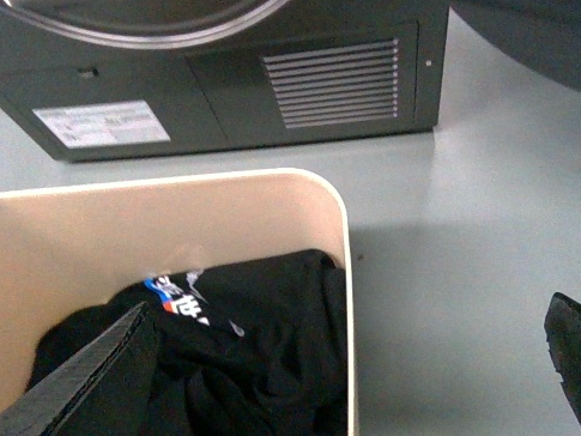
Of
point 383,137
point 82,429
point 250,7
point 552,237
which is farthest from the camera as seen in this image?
point 383,137

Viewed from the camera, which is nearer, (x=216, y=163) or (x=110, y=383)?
(x=110, y=383)

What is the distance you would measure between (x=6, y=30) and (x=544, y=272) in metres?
0.657

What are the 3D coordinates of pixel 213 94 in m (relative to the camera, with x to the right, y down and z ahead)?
(-0.095, -0.153, 0.587)

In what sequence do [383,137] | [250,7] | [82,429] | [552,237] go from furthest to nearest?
[383,137] → [552,237] → [250,7] → [82,429]

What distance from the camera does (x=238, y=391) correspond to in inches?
18.59

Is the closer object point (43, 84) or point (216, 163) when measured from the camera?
point (43, 84)

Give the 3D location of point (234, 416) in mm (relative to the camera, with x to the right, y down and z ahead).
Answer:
(-55, 195, 476)

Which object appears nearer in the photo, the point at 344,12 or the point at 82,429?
the point at 82,429

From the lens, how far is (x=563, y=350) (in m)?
0.093

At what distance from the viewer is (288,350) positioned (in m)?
0.467

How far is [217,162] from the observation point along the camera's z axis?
0.712 metres

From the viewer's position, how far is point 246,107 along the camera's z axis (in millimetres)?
608

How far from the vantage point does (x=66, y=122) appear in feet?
2.130

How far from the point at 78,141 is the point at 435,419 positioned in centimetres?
58.8

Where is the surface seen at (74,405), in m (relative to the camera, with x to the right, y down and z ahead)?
(-0.032, 0.028, 0.072)

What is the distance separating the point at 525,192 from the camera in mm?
595

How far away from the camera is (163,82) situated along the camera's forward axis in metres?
0.570

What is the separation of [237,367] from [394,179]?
1.039 feet

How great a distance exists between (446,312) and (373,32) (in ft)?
1.048

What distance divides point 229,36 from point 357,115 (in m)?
0.201

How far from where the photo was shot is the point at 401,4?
46.6 cm

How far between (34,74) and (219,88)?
0.728ft
